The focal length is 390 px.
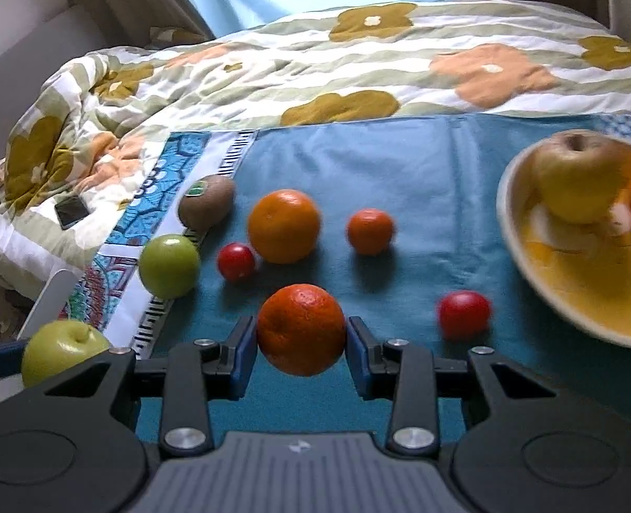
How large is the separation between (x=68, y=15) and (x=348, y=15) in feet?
3.975

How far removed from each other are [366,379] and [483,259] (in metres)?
0.203

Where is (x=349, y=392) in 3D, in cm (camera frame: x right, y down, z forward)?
(2.2, 8.6, 23.6)

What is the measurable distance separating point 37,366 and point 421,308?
23.0 centimetres

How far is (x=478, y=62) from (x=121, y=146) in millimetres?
967

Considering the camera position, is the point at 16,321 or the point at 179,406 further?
the point at 16,321

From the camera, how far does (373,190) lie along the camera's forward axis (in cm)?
34.1

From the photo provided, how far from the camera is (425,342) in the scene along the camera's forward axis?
0.242 metres

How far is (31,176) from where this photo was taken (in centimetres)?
86.0

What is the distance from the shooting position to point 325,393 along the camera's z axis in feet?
0.784

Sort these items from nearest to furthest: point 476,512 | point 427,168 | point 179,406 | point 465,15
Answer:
1. point 476,512
2. point 179,406
3. point 427,168
4. point 465,15

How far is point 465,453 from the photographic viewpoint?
0.176 feet

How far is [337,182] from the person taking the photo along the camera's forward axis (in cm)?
35.9

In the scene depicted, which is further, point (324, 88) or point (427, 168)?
point (324, 88)

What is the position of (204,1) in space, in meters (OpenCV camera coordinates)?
(-0.491, -1.138, 1.422)

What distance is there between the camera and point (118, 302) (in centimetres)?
32.9

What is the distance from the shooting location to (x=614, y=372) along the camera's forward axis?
18.7 cm

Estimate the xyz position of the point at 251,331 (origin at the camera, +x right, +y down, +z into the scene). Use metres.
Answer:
(-0.020, 0.024, 0.123)

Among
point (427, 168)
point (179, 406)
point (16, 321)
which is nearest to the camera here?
point (179, 406)

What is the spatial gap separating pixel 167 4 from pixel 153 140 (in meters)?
0.935

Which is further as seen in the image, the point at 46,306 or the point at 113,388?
the point at 46,306

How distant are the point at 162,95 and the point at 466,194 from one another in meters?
1.035

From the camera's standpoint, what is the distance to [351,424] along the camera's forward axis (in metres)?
0.222
